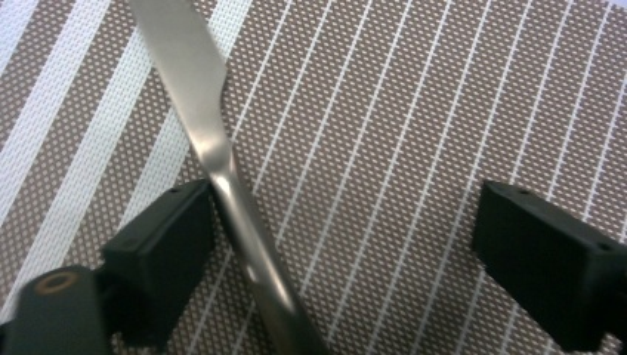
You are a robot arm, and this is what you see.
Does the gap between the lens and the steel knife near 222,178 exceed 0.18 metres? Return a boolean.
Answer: false
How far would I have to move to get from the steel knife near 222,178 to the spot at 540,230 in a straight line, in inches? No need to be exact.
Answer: 3 inches
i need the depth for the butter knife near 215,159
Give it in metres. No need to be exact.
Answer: Roughly 0.10 metres from the viewpoint.
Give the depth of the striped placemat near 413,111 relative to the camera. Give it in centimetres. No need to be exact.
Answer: The depth is 10 centimetres.
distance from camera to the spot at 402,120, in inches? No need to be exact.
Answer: Its depth is about 4 inches.
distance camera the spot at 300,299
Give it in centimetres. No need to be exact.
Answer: 9 centimetres from the camera.
